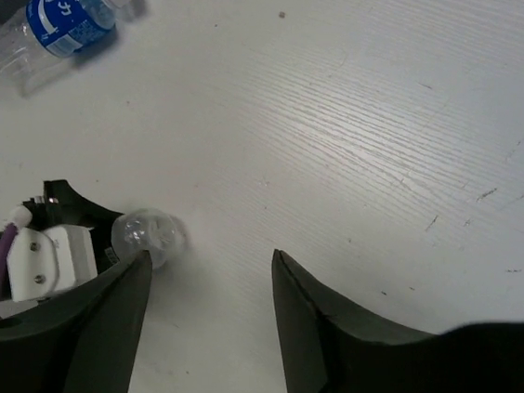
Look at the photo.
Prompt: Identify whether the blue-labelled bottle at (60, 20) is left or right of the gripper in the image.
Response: Left

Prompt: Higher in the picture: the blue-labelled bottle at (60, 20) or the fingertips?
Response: The blue-labelled bottle at (60, 20)

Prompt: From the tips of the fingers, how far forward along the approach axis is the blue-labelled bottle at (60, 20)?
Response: 31.2 cm

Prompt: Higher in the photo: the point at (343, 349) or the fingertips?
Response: The fingertips

